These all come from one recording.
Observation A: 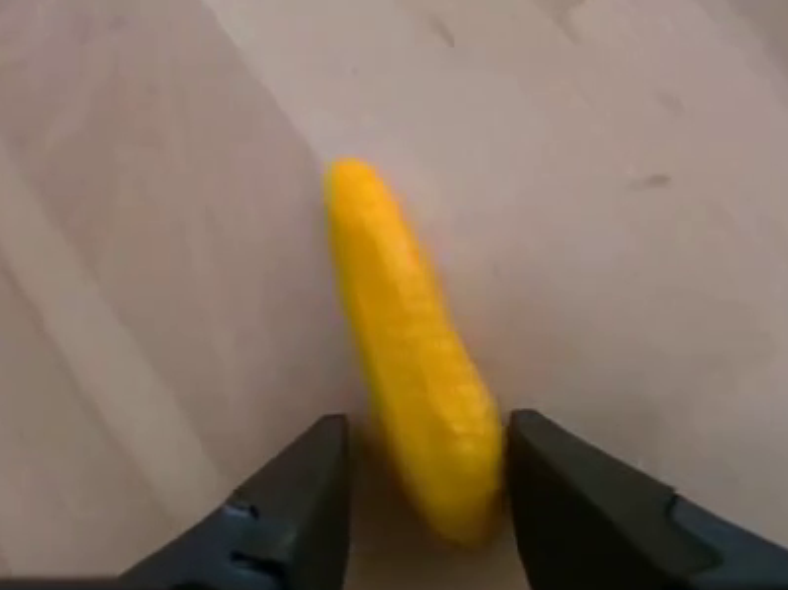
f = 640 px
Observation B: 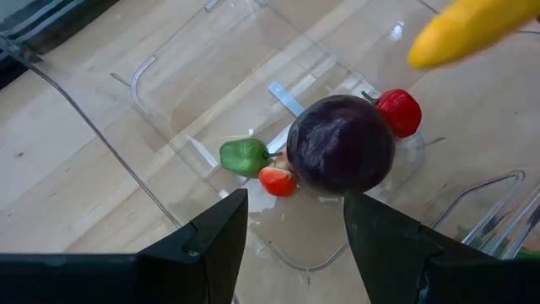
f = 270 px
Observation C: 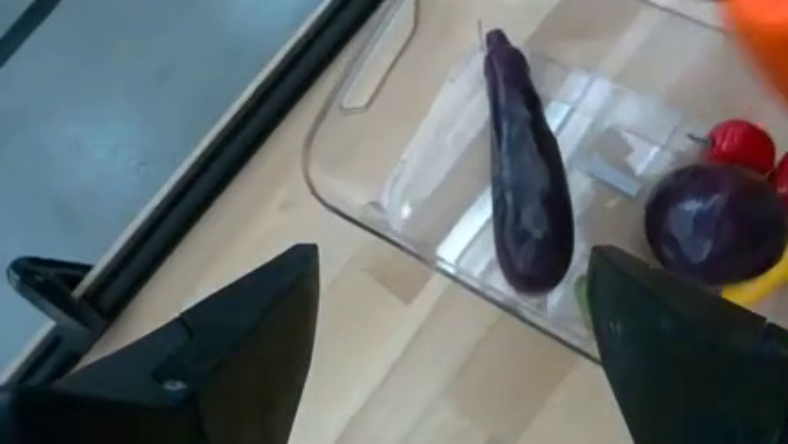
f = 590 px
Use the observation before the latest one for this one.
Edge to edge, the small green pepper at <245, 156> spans 3.8cm.
